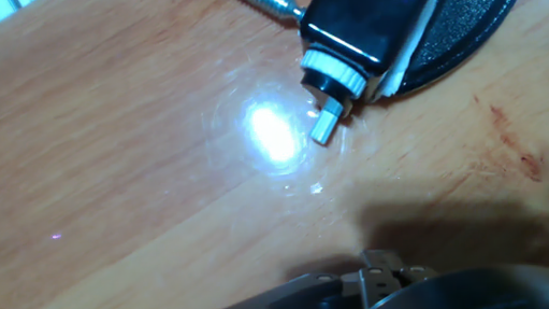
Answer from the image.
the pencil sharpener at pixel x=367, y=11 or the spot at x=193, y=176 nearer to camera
The pencil sharpener at pixel x=367, y=11
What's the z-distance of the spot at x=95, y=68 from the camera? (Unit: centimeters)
Around 30.3 centimeters
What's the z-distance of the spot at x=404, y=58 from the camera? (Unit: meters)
Around 0.243 meters
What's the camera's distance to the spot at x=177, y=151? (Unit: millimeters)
Around 297 millimeters
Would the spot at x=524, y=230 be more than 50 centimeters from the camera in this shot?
No
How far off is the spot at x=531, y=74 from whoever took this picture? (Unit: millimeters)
Around 280 millimeters
